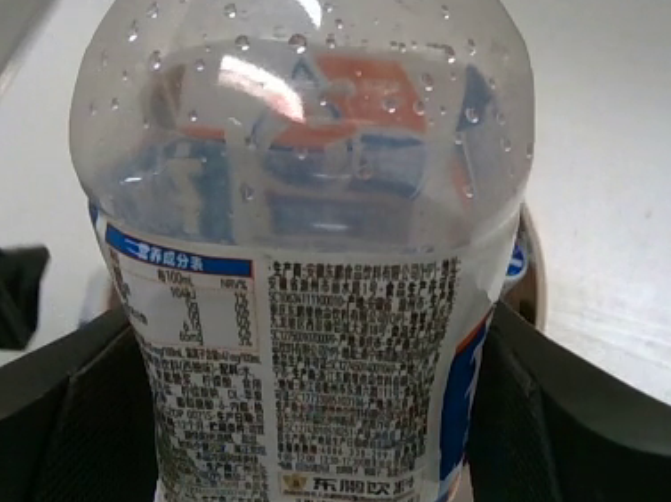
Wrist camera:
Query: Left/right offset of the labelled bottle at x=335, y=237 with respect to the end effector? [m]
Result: Right: 0.005 meters.
